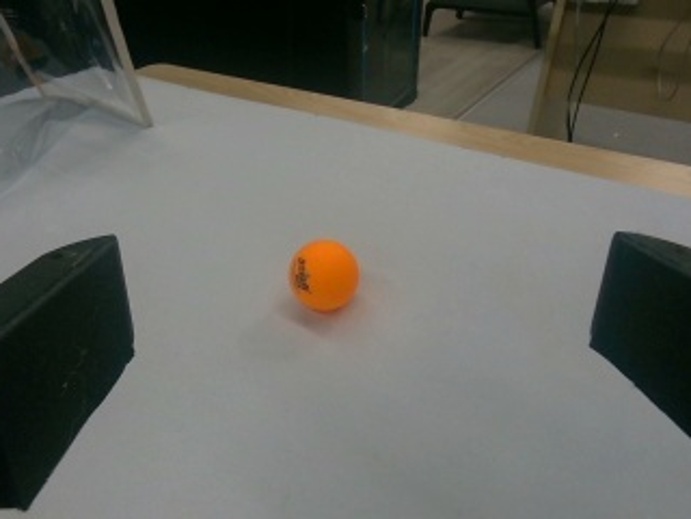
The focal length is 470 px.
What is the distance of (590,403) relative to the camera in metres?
0.222

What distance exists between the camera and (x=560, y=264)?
30.0 cm

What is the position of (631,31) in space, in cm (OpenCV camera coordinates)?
(73.8, -58.9, 123.2)

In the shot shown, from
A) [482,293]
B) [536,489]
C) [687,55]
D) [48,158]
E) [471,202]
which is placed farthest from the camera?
[687,55]

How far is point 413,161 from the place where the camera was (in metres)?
0.414

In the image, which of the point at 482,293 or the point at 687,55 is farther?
the point at 687,55

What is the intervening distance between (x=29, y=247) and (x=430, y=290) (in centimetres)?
28.7

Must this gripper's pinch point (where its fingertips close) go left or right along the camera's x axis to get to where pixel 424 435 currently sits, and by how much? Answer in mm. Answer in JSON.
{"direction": "right", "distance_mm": 31}

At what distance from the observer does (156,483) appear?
0.196 meters

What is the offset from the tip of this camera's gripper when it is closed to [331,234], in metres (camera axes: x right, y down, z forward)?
(-0.015, -0.024, 0.220)

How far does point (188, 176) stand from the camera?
1.339 ft

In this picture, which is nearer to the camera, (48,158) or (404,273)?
(404,273)

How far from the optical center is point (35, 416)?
0.062 m

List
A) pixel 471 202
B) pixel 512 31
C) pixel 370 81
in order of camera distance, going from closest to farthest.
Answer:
pixel 471 202 < pixel 370 81 < pixel 512 31

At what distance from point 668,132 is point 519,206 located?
4.802 feet

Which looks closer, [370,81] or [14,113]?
[14,113]

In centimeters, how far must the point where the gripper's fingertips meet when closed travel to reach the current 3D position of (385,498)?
11.9

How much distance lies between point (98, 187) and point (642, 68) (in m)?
1.386

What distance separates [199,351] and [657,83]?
144.2 centimetres

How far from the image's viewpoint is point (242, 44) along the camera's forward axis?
151.2 cm

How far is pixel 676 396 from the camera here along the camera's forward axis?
76 millimetres

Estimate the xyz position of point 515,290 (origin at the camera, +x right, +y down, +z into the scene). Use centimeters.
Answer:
(10.1, 1.9, 28.3)

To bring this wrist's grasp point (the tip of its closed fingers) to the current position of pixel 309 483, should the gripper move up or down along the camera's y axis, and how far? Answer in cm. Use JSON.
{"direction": "down", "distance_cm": 8.7}

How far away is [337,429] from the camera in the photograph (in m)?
0.215

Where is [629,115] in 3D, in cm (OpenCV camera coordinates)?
(88.6, -44.9, 149.1)

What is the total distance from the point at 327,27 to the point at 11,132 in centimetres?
151.5

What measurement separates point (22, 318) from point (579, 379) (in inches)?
9.40
